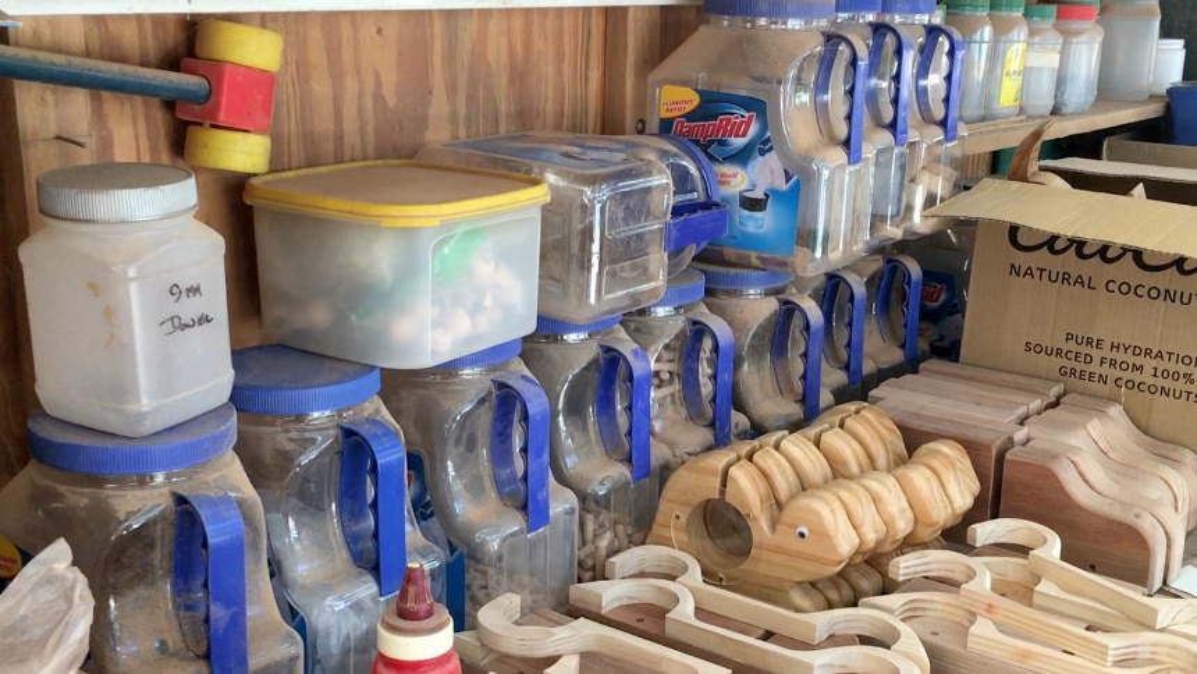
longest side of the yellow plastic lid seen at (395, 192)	0.23 meters.
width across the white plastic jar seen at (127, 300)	0.13 meters.
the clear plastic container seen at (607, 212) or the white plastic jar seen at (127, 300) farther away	The clear plastic container.
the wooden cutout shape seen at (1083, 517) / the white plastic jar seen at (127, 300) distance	0.92 meters.
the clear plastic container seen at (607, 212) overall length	0.26 meters.
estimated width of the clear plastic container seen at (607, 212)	0.16 meters.
